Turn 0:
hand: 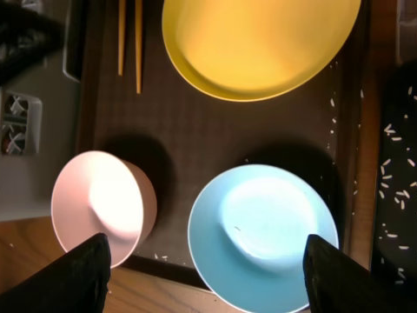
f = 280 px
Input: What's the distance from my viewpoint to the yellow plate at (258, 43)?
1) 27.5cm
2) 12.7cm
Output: 1
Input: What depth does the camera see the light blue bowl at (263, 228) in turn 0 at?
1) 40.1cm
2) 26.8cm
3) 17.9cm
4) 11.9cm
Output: 2
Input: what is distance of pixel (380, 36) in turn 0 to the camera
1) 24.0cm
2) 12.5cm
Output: 1
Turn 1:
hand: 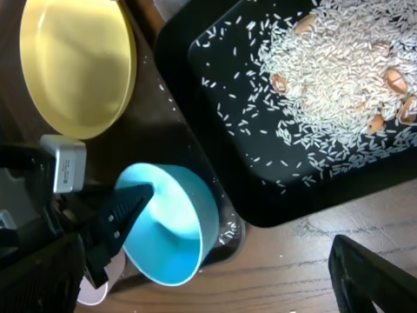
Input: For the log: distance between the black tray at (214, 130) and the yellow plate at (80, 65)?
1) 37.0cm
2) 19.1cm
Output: 2
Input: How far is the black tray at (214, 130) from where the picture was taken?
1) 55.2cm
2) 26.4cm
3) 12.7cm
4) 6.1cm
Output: 2
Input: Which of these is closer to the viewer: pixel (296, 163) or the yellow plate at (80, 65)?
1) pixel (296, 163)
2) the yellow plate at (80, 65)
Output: 1
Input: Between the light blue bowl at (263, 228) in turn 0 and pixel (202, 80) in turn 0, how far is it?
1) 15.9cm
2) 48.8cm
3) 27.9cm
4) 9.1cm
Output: 1
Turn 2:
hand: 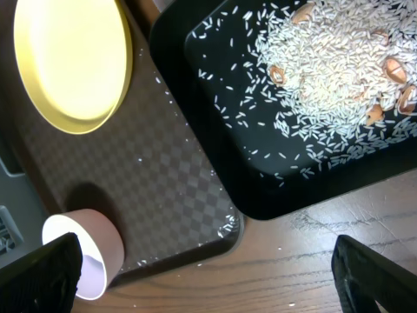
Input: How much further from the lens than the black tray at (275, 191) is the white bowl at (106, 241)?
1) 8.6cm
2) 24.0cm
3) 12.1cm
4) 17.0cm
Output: 1
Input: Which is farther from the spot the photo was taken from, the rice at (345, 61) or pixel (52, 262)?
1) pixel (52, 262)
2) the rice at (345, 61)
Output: 2
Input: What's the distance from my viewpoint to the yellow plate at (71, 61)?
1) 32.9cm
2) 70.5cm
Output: 1
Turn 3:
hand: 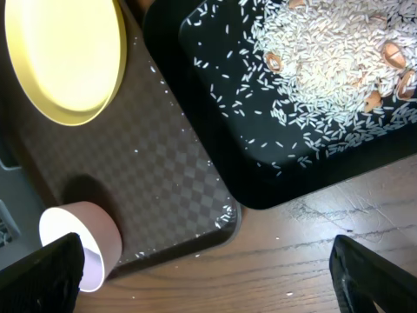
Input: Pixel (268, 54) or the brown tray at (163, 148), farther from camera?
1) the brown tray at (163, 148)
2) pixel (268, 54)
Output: 1
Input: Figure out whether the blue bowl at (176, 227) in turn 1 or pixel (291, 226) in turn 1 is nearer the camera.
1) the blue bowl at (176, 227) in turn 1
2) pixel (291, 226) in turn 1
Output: 2
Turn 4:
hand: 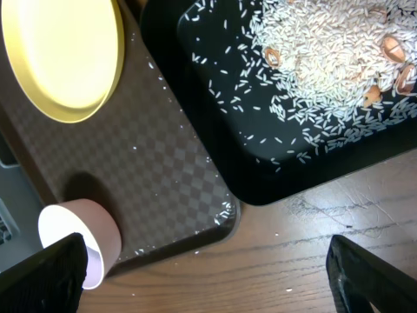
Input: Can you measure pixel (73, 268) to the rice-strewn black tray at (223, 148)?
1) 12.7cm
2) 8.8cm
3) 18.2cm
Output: 3
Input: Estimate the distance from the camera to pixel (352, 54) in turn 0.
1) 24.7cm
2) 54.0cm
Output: 1
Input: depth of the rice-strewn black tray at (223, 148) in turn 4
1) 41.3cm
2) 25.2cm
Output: 2
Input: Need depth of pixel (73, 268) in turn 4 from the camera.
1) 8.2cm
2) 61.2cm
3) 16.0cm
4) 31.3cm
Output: 1
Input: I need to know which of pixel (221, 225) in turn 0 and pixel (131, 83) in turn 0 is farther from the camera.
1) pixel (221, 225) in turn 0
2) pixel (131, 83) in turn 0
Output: 2
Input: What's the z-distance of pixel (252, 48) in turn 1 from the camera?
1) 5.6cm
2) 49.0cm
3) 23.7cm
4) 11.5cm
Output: 3
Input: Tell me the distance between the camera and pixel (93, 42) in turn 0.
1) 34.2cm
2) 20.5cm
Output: 1
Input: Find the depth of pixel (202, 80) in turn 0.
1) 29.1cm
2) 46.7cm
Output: 1
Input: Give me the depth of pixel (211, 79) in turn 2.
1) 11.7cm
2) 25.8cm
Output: 2
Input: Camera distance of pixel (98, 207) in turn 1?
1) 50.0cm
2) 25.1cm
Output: 2
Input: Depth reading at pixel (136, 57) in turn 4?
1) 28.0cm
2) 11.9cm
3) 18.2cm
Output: 1
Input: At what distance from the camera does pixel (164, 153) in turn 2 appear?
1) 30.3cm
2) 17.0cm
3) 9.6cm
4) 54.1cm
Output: 1
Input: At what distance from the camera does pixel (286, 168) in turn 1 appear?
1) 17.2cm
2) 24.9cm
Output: 2
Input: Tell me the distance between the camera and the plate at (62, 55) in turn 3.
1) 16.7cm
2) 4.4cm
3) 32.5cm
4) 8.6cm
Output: 3
